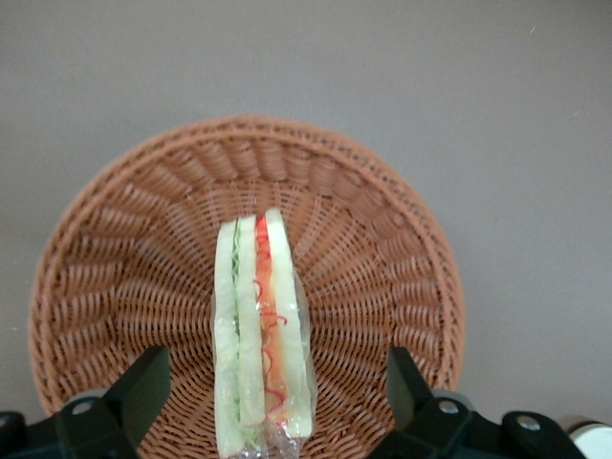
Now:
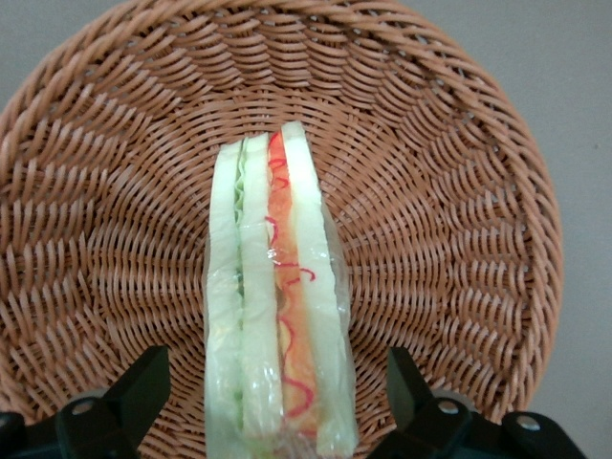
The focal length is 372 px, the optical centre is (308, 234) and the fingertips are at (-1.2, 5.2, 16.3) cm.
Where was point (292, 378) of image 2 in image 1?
[271, 388]
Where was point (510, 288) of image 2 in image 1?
[430, 326]
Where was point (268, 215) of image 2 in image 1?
[255, 279]
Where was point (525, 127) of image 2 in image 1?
[433, 216]
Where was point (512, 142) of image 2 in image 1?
[423, 227]
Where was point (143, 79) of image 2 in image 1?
[167, 179]
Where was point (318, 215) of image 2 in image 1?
[290, 279]
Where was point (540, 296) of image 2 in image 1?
[448, 333]
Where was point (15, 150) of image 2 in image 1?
[77, 231]
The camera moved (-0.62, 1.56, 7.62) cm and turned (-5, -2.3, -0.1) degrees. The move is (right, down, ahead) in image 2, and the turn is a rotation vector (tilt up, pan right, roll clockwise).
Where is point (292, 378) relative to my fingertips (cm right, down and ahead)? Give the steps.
Match in image 1: (271, 388)
Lens distortion: small
Corrected for the turn = (271, 388) rotated by (5, 2.3, 0.1) degrees = (287, 351)
Parallax in y = 351 - 378 = -27 px
Pixels from centre = 351 - 234 = 117 px
Depth = (focal length * move down - pixels from centre * move ahead) / parallax = (372 * 1.56 - 117 * 7.62) / (-27) = (580.32 - 891.54) / (-27) = -311.22 / (-27) = 11.5 cm
Right of the camera = (x - centre x) * depth / focal length = (292 - 308) * 11.5 / 372 = -0.5 cm
Down from the camera = (y - centre y) * depth / focal length = (378 - 234) * 11.5 / 372 = 4.5 cm
From the fingertips = (right, down, depth) - fingertips = (-0.5, 4.5, 11.5) - (-1.2, 5.2, 16.3) = (0.7, -0.7, -4.8) cm
Between the fingers? maybe
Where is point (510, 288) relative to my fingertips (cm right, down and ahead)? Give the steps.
Match in image 1: (430, 326)
Lens distortion: small
Corrected for the turn = (430, 326) rotated by (5, 2.3, 0.1) degrees = (444, 293)
Parallax in x = 444 - 510 = -66 px
Pixels from centre = 444 - 308 = 136 px
Depth = (focal length * move right - pixels from centre * move ahead) / parallax = (372 * (-0.62) - 136 * 7.62) / (-66) = (-230.64 - 1036.32) / (-66) = -1266.96 / (-66) = 19.2 cm
Right of the camera = (x - centre x) * depth / focal length = (510 - 308) * 19.2 / 372 = 10.4 cm
Down from the camera = (y - centre y) * depth / focal length = (288 - 234) * 19.2 / 372 = 2.8 cm
From the fingertips = (right, down, depth) - fingertips = (10.4, 2.8, 19.2) - (-1.2, 5.2, 16.3) = (11.6, -2.4, 2.9) cm
Between the fingers? no
